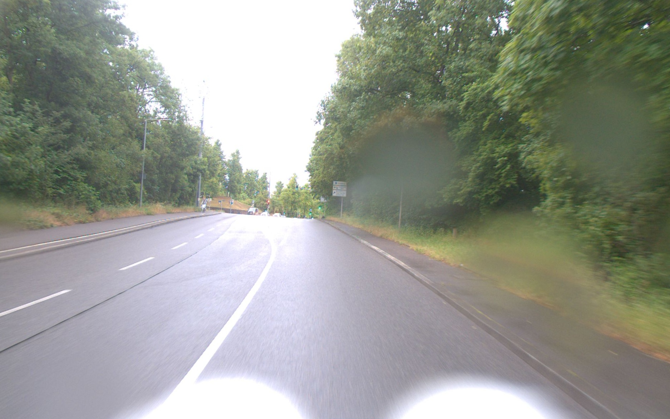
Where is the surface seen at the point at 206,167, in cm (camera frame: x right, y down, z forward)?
(-1748, -546, 7860)

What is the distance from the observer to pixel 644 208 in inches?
374

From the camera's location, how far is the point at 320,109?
29649 millimetres

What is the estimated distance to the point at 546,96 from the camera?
10102 mm

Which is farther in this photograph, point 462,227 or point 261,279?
point 462,227

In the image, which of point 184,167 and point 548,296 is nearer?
point 548,296

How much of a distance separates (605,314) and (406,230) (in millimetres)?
20394

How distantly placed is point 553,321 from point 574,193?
554cm

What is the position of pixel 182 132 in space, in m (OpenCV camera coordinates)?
(-16.17, -7.78, 61.30)

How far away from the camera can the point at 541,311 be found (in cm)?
821

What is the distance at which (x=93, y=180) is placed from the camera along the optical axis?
36710mm

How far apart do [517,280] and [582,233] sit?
1.44m

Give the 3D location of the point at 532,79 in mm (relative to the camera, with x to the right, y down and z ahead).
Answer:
(3432, -2144, 9959)

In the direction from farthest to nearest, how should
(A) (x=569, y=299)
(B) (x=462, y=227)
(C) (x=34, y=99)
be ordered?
1. (C) (x=34, y=99)
2. (B) (x=462, y=227)
3. (A) (x=569, y=299)

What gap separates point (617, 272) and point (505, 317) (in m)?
2.96

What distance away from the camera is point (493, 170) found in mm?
22383

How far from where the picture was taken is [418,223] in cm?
2903

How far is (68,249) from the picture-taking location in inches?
713

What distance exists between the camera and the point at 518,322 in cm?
735

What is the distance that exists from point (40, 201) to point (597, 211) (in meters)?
27.0

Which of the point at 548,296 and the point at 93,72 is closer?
the point at 548,296

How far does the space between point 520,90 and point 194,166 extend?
7174cm

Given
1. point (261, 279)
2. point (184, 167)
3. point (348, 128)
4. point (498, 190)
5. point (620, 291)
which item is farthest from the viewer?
point (184, 167)
